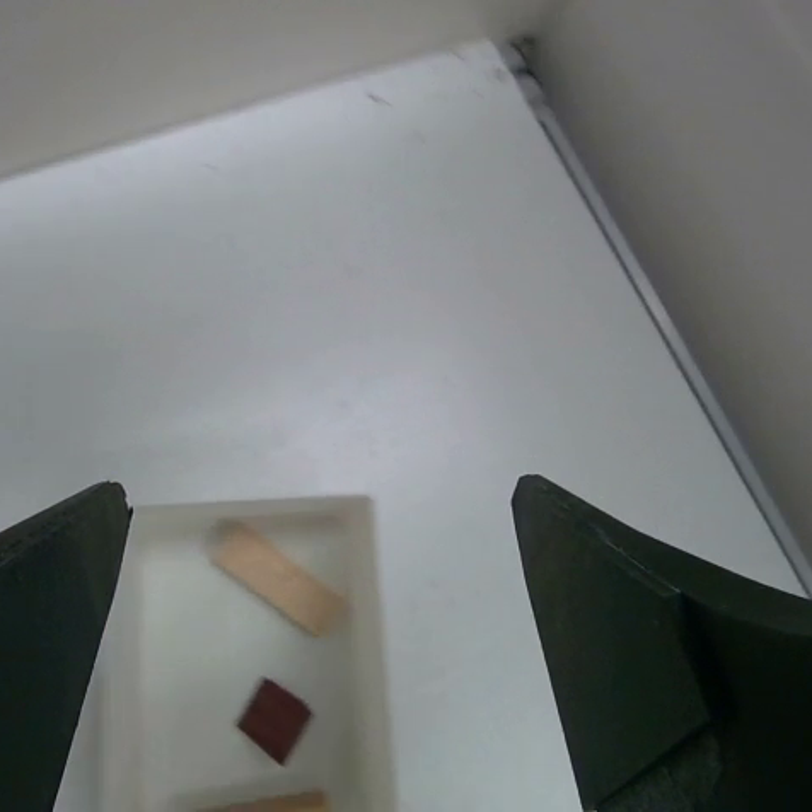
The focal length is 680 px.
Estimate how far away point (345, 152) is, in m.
0.48
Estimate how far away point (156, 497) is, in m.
0.40
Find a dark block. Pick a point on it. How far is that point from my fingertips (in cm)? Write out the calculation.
Where the fingertips would meet: pixel (319, 494), depth ~ 14.9 cm
Dark block: pixel (277, 717), depth ~ 37.4 cm
Forward = object depth - fingertip depth = 37.4 - 14.9 = 22.5 cm
Right of the fingertips ~ -3.1 cm
Down from the fingertips ~ 15.4 cm
Straight-line distance = sqrt(forward**2 + right**2 + down**2) = sqrt(22.5**2 + (-3.1)**2 + 15.4**2) = 27.4 cm
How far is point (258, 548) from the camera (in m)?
0.40
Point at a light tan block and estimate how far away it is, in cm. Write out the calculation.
Position in the image: (246, 555)
Edges: (222, 538), (335, 621)
Size in pixels = sqrt((335 - 222)**2 + (621 - 538)**2) = 140 px
Real size ~ 8.2 cm
Depth = focal length * real size / size in pixels = 680 * 8.2 / 140 = 39.8 cm
